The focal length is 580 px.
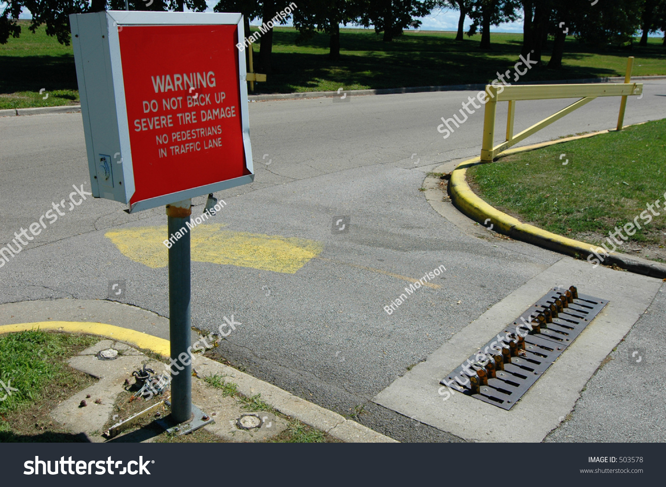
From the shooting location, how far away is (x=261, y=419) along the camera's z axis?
325 centimetres

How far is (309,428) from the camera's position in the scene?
3189mm

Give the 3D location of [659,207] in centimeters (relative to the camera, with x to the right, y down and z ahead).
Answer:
(372, -41, 661)

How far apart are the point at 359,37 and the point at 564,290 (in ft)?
136

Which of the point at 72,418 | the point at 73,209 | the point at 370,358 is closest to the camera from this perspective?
the point at 72,418

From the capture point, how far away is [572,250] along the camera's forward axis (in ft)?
19.5

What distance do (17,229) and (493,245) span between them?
5.07m

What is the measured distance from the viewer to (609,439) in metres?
3.21

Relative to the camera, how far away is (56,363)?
3664mm

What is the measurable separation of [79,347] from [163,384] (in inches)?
31.7

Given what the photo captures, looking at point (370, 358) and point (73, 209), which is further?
point (73, 209)

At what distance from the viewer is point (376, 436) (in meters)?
3.18

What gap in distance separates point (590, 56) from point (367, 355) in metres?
43.3

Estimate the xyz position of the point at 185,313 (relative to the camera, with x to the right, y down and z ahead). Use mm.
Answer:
(-783, 374, 3078)

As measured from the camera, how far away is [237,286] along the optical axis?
16.4 ft

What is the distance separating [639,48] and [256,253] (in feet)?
192

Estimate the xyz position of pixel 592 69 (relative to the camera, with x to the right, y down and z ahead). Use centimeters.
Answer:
(1468, -988, 3281)

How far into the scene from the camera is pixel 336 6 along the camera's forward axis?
67.4 ft

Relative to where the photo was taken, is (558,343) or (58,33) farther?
(58,33)

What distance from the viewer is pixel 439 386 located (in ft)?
12.1

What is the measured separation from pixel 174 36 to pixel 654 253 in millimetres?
5117

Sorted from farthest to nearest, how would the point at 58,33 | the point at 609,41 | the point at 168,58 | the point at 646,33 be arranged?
the point at 646,33 → the point at 609,41 → the point at 58,33 → the point at 168,58

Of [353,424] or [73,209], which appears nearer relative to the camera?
[353,424]
